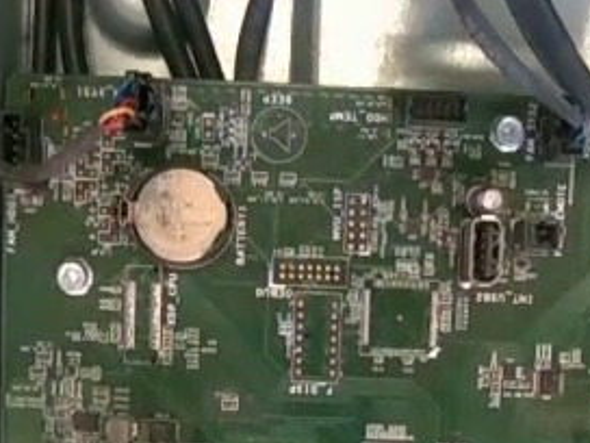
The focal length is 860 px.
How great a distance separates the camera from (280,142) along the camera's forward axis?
196mm

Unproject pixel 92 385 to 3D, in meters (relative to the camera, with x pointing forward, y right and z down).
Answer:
(0.194, -0.045, 0.037)

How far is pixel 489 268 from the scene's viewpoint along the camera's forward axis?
0.594 feet

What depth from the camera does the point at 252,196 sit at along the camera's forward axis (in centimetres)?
19.5

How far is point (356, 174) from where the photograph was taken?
7.67 inches

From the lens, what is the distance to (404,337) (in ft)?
0.63

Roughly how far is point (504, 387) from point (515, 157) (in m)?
0.05

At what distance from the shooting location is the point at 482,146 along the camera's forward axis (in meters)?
0.19

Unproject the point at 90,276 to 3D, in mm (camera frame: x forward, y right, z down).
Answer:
(195, -45, 13)

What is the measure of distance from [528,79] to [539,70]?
6.6 cm

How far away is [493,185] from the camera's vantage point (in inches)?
7.43

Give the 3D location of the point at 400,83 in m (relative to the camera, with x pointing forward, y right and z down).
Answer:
(0.209, 0.025, -0.032)

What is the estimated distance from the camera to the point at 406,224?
193mm

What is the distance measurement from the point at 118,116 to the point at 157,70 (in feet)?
0.13

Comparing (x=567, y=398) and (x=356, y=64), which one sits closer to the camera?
(x=567, y=398)

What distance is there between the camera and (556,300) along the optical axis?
190mm

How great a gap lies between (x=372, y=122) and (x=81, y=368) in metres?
0.09

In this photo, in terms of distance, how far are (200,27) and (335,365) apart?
3.32 inches

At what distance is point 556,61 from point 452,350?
71 millimetres
